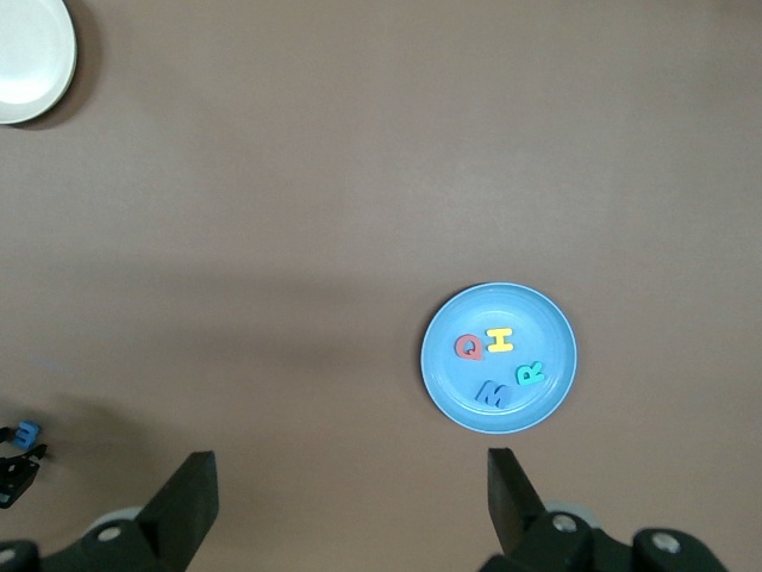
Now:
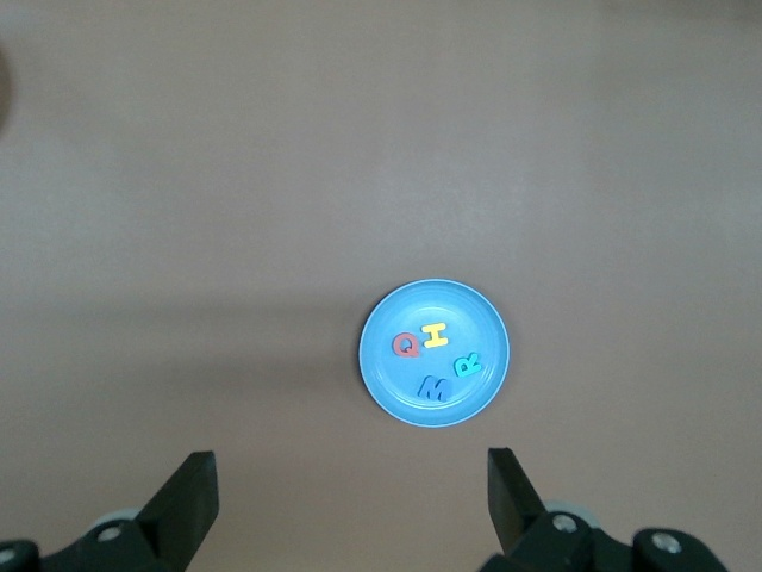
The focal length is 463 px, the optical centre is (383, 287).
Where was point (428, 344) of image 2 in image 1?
[491, 349]
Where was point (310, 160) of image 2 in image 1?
[388, 150]
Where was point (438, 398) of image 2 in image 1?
[496, 404]
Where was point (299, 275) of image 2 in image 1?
[367, 267]
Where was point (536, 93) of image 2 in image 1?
[632, 96]
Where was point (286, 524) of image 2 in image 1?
[330, 513]
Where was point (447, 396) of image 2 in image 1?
[505, 403]
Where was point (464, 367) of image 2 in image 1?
[527, 376]
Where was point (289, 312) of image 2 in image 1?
[354, 303]
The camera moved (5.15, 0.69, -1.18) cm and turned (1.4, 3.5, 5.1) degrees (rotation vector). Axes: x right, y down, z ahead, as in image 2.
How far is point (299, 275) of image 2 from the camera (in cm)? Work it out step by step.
In image 1: (367, 267)
Lens distortion: small
With the camera's turn undone = (367, 267) rotated by (-1.4, -3.5, -5.1) degrees = (337, 281)
Parallax in x = 337 − 299 = 38 px
Pixels from centre = 337 − 383 = -46 px
Depth = (focal length × move right − pixels from centre × move ahead) / parallax = (463 × 5.15 − (-46) × (-1.18)) / 38 = (2384.45 − 54.28) / 38 = 2330.17 / 38 = 61.3 cm
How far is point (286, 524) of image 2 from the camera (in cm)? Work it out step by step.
In image 1: (330, 513)
Lens distortion: small
With the camera's turn undone = (330, 513) rotated by (-1.4, -3.5, -5.1) degrees = (322, 534)
Parallax in x = 322 − 286 = 36 px
Pixels from centre = 322 − 383 = -61 px
Depth = (focal length × move right − pixels from centre × move ahead) / parallax = (463 × 5.15 − (-61) × (-1.18)) / 36 = (2384.45 − 71.98) / 36 = 2312.47 / 36 = 64.2 cm
